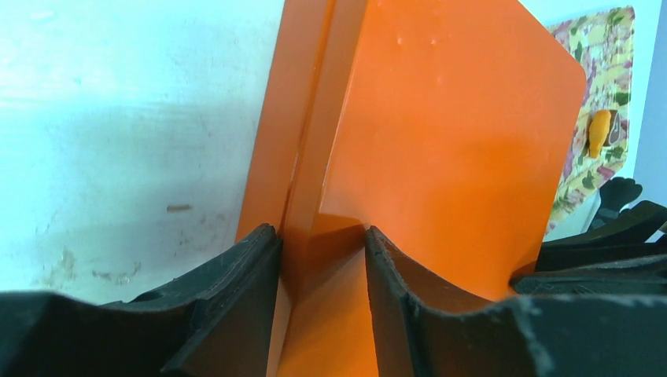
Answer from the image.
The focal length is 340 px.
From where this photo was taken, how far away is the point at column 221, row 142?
Around 0.178 metres.
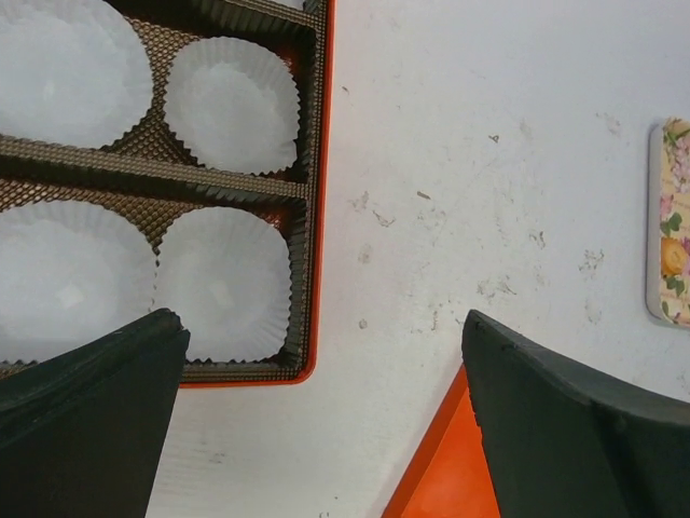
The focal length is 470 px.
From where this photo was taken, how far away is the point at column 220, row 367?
Around 0.246 metres.
